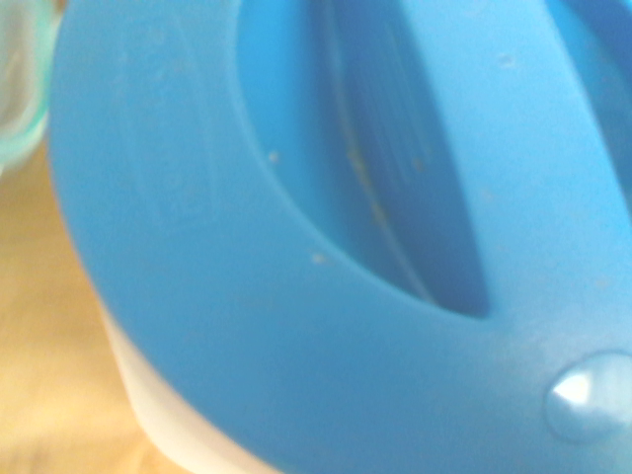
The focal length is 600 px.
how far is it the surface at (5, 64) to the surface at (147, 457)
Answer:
approximately 24.3 centimeters
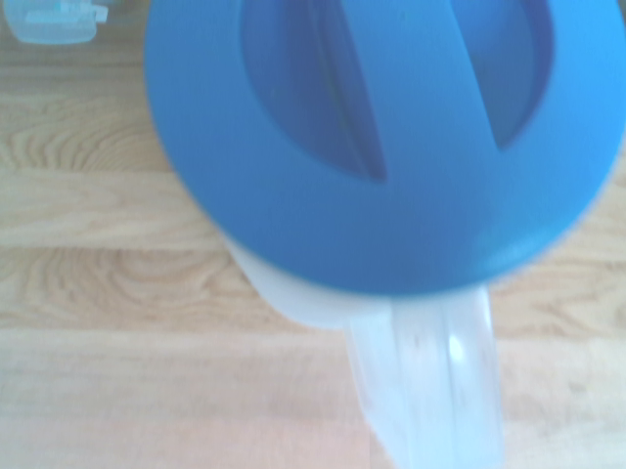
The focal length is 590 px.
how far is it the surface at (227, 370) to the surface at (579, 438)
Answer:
approximately 22.5 centimeters
